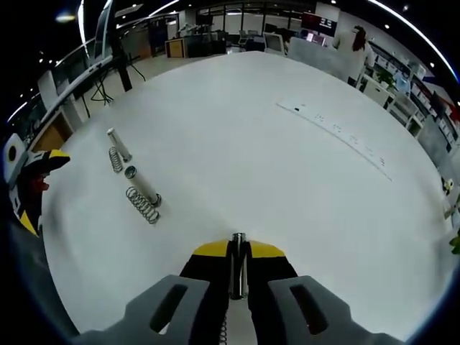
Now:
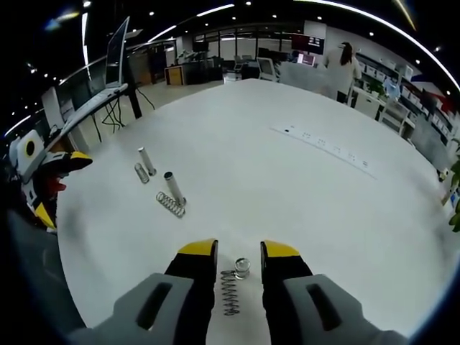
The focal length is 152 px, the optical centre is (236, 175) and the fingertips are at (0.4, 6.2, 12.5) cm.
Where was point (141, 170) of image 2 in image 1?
[116, 156]
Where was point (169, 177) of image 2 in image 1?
[133, 175]
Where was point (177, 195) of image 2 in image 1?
[148, 193]
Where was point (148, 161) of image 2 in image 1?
[122, 146]
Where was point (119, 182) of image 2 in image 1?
[93, 170]
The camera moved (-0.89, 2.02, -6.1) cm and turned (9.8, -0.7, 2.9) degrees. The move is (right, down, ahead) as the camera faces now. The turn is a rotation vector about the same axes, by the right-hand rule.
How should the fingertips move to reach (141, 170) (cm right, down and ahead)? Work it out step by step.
Same point in image 1: (116, 156)
Lens distortion: too large to triangulate
Depth ≈ 24.8 cm
Right of the camera ≈ -17.7 cm
Down from the camera ≈ -0.9 cm
From the fingertips = (right, down, depth) − fingertips = (-17.7, -0.9, 24.8) − (0.4, 6.2, 12.5) = (-18.1, -7.1, 12.3) cm
If I closed now, would that point be between the fingertips? no
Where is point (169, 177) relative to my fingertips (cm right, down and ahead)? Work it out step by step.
Same point in image 1: (133, 175)
Lens distortion: too large to triangulate
Depth ≈ 16.7 cm
Right of the camera ≈ -7.8 cm
Down from the camera ≈ 0.3 cm
From the fingertips = (right, down, depth) − fingertips = (-7.8, 0.3, 16.7) − (0.4, 6.2, 12.5) = (-8.2, -5.9, 4.2) cm
If I closed now, would that point be between the fingertips? no
